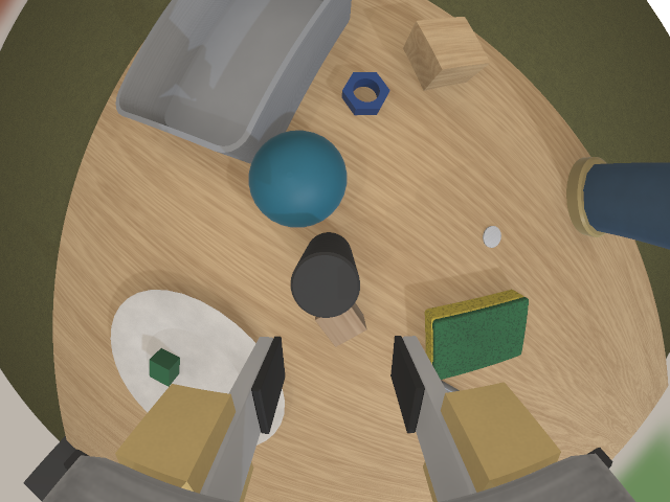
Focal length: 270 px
[INFO] nearest fingertip candidate the bin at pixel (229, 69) vs the nut: The nut.
[INFO] the coin vs the ball nearest fingers: The ball.
[INFO] the sponge at pixel (475, 333) axial distance ahead of gripper: 11.2 cm.
[INFO] the cube at pixel (444, 51) distance to camera: 14.7 cm.
[INFO] gripper approach offset of the cylinder: 5.8 cm.
[INFO] lateral correction for the sponge at pixel (475, 333): Right.
